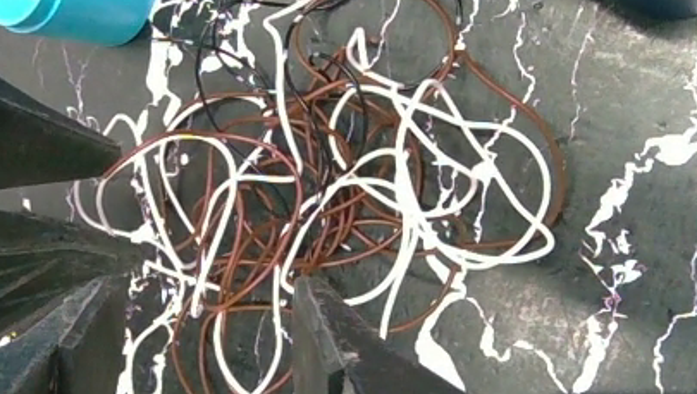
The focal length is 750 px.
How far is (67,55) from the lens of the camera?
329 mm

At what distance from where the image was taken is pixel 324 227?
282 mm

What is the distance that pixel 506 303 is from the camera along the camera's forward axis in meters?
0.258

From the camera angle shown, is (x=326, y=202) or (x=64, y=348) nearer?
(x=64, y=348)

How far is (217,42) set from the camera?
29.6 centimetres

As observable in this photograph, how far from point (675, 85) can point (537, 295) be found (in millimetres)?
76

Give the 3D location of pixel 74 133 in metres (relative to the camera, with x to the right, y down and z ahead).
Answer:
(-0.095, -0.022, 0.250)

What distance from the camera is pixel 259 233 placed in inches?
11.58

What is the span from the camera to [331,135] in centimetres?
27.9

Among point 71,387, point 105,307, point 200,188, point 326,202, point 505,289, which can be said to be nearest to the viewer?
point 71,387

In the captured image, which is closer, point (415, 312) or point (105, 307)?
point (105, 307)

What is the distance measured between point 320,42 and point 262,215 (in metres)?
0.070

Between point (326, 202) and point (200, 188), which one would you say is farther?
point (200, 188)

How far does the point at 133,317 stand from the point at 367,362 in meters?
0.250

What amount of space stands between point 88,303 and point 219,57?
0.189 metres

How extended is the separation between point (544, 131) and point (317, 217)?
8.6cm

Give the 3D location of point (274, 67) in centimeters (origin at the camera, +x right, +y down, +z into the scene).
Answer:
(-2.9, -4.9, 28.6)

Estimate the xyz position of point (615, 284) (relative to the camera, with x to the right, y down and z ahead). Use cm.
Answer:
(8.1, 2.7, 24.5)

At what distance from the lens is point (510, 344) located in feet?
0.850

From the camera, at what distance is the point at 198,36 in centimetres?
29.9

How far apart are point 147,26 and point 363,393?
25.9 centimetres

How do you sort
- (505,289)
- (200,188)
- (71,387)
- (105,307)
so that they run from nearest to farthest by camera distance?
(71,387), (105,307), (505,289), (200,188)

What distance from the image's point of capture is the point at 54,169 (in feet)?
0.833
